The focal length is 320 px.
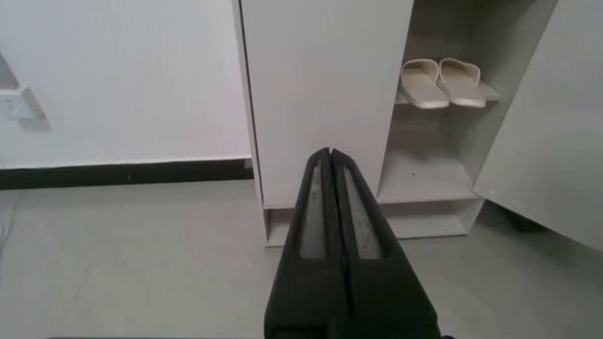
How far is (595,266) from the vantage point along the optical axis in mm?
732

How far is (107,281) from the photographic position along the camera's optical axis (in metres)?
0.709

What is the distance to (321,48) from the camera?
1.547ft

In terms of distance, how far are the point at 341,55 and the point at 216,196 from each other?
559mm

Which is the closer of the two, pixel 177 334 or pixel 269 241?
pixel 177 334

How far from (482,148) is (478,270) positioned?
0.276 meters

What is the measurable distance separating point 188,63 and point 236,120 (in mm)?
173

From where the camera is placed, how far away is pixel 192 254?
75.7 cm

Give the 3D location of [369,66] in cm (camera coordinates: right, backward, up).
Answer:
(10.4, -49.6, 15.7)

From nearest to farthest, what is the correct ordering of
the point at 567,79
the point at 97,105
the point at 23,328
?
the point at 567,79 < the point at 23,328 < the point at 97,105

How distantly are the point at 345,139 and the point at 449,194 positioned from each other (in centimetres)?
29.6

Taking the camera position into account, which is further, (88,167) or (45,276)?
(88,167)

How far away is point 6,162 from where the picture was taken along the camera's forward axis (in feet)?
2.845

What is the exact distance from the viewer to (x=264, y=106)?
1.693ft

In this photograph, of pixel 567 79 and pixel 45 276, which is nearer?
pixel 567 79

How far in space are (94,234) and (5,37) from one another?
0.466 meters

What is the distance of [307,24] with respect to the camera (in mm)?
448

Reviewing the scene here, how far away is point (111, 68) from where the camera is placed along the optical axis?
73.4 centimetres

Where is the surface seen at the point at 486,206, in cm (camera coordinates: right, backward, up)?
(49.8, -86.3, -9.9)

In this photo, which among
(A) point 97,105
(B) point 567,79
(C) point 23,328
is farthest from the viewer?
(A) point 97,105

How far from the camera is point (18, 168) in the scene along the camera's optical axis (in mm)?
877

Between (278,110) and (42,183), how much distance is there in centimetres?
79.5

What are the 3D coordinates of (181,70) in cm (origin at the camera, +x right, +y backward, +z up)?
(-27.4, -74.7, 22.6)
